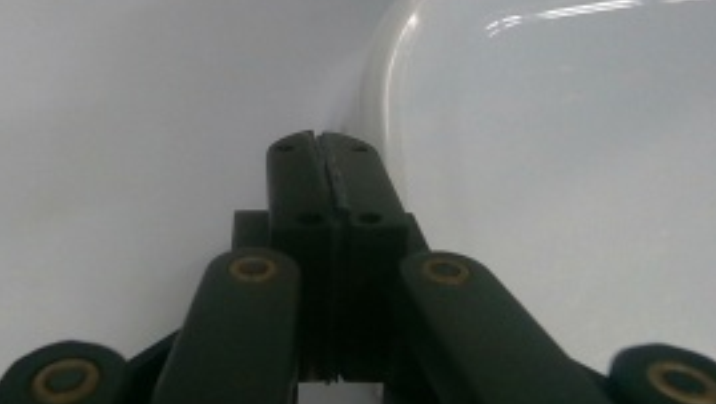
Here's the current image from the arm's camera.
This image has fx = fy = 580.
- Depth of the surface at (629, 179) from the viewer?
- ~180 millimeters
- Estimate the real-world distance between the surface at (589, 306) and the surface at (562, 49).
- ~74 millimeters
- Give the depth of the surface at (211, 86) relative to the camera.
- ~153 millimeters
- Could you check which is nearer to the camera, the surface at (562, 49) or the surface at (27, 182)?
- the surface at (27, 182)
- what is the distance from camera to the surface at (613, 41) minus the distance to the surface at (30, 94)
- ~35 millimeters
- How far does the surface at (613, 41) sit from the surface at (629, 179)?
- ~41 millimeters
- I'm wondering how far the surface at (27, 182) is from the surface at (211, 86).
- ~55 millimeters
